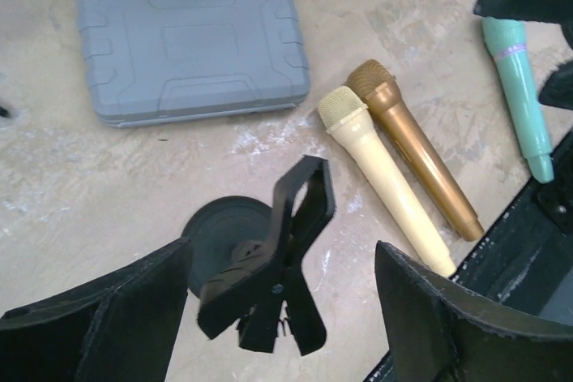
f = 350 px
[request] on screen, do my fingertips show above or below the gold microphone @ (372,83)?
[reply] Below
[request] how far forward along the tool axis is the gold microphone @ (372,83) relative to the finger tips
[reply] 242 mm
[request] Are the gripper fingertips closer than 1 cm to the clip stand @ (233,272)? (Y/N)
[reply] N
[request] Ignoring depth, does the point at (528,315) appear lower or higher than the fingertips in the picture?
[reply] Lower
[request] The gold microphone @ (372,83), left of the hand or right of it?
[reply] Right
